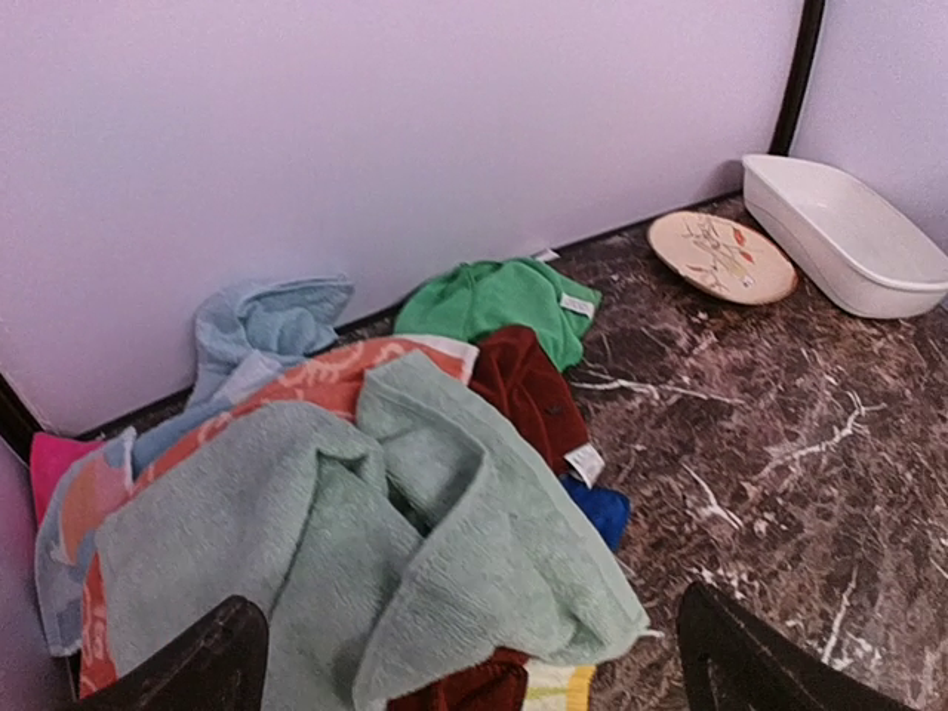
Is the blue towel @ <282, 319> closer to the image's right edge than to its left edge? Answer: no
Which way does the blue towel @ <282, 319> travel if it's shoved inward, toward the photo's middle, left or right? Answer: right
